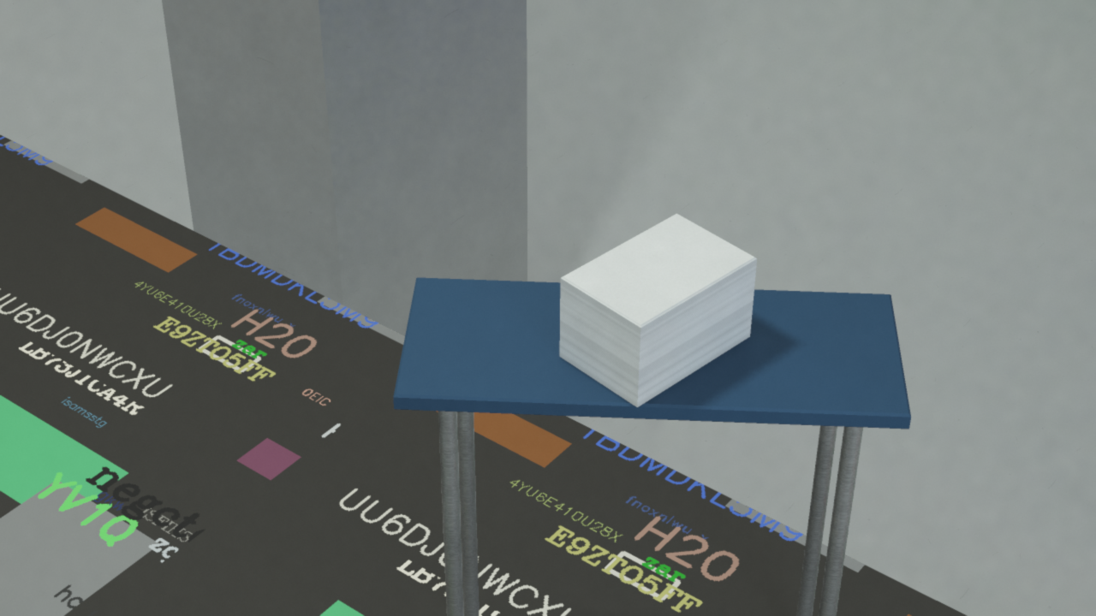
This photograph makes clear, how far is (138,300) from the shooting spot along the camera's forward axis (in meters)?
1.109

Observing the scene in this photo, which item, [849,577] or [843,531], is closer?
[843,531]

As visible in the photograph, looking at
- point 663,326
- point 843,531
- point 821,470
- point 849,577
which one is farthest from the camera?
point 849,577

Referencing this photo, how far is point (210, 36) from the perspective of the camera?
170.3 centimetres

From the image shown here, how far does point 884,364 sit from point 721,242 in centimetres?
8.3

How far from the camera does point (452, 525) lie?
75.6cm

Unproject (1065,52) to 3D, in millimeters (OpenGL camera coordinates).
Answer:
(786, 388, -2726)

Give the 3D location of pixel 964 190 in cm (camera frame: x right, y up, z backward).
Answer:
(56.1, 15.9, -241.9)

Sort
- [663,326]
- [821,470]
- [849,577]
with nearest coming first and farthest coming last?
[663,326]
[821,470]
[849,577]

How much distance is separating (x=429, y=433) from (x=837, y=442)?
1.073m

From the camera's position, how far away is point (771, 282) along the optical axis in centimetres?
224.8

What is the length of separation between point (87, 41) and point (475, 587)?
205.9 cm

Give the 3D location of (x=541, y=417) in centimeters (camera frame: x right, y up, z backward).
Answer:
(-0.4, -6.3, -102.1)

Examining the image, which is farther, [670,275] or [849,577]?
[849,577]

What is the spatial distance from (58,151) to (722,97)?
37.18 inches

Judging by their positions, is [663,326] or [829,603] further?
[829,603]

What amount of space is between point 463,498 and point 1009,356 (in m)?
1.425

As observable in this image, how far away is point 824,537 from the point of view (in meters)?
1.885

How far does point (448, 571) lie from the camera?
0.773 metres

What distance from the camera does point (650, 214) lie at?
93.30 inches

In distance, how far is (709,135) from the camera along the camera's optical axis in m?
2.529

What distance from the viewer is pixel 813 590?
2.818ft

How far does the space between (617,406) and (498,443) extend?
0.305m
